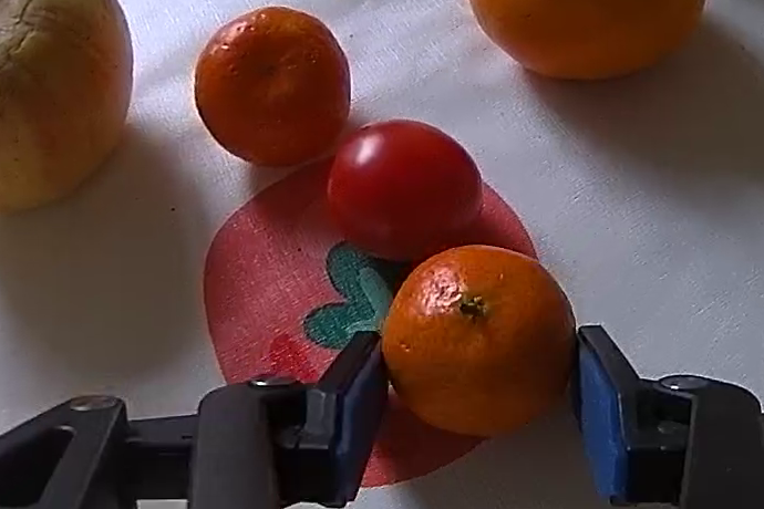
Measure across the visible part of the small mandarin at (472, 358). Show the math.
Real span ~ 3.4 cm
Edges: (461, 435), (490, 246)
Span in pixels = sqrt((490 - 461)**2 + (435 - 246)**2) = 191 px
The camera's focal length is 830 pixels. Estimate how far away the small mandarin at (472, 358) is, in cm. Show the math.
Distance = focal length * real span / span in pixels = 830 * 3.4 / 191 = 14.8 cm
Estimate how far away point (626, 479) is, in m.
0.101
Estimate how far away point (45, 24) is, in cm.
17.1
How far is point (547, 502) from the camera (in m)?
0.151
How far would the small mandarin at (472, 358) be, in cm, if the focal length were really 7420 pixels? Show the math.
Distance = focal length * real span / span in pixels = 7420 * 3.4 / 191 = 132.1 cm
